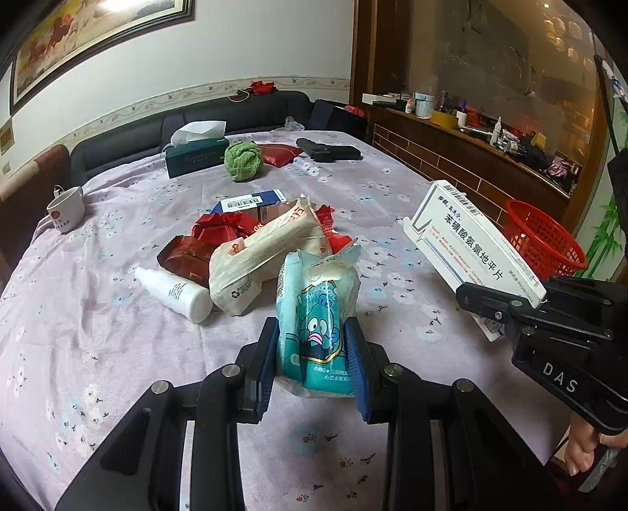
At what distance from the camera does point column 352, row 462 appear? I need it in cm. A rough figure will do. ~11cm
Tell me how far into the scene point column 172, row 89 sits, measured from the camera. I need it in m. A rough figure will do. ~1.13m
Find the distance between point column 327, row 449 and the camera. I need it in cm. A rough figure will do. ~12cm
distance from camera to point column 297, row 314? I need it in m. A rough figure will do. ~0.11m
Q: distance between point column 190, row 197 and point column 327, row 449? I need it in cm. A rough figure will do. ~39cm
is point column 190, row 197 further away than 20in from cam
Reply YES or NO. NO
